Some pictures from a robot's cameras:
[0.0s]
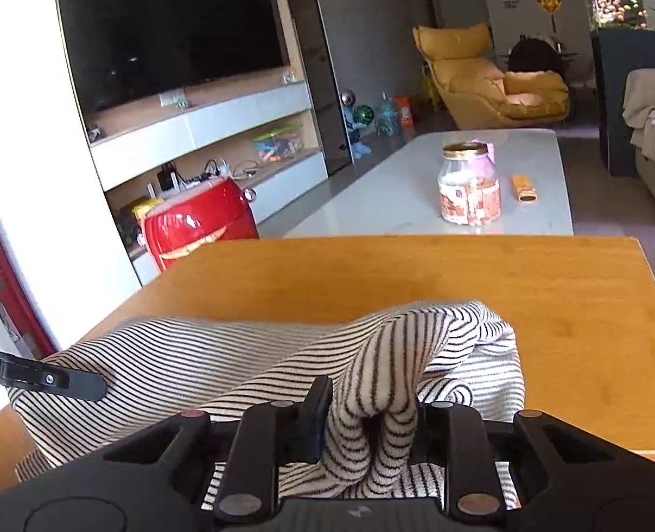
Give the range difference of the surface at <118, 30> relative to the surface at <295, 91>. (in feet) -4 feet
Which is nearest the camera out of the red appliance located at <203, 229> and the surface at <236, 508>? the surface at <236, 508>
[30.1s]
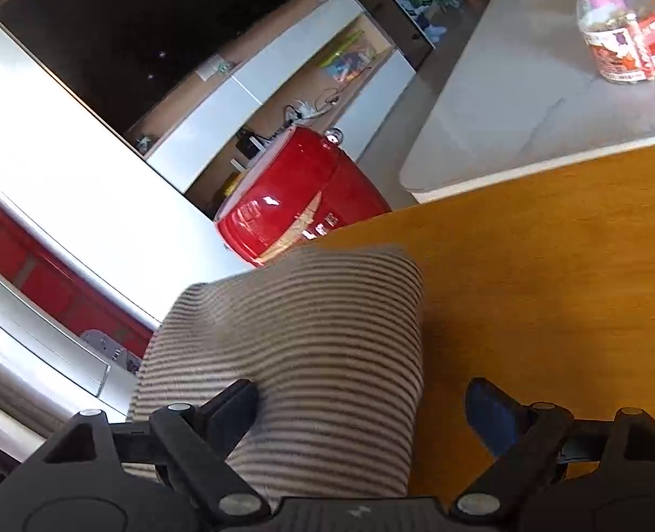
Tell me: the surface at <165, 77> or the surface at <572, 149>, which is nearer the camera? the surface at <572, 149>
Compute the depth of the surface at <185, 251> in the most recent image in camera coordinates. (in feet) 5 feet
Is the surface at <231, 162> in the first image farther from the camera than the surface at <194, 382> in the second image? yes
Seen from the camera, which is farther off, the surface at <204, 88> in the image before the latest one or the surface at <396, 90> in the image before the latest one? the surface at <396, 90> in the image before the latest one
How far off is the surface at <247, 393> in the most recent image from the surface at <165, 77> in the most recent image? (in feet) 6 feet
